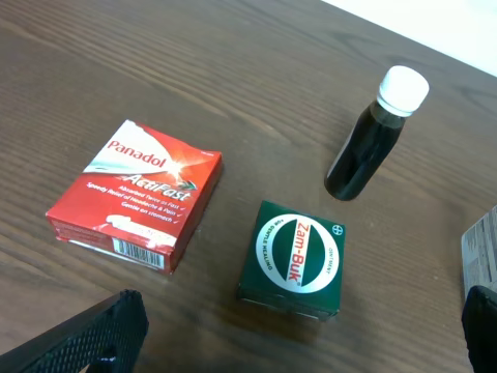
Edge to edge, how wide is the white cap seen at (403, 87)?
3 centimetres.
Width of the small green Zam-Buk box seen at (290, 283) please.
6 centimetres.
